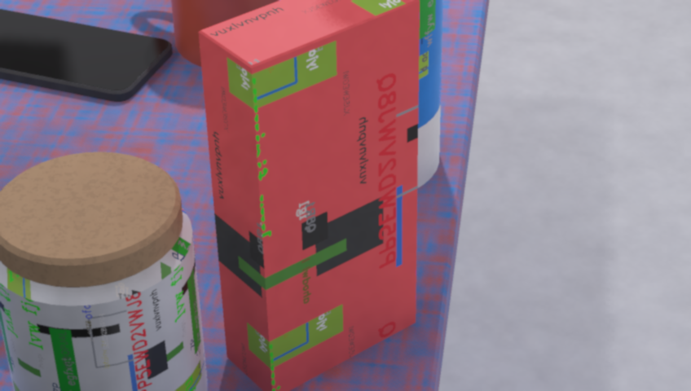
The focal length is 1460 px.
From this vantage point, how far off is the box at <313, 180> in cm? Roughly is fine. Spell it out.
Sixty-three centimetres.
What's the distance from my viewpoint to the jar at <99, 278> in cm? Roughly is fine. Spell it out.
Fifty-nine centimetres.
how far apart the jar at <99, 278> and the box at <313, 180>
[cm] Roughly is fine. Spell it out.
Ten centimetres.
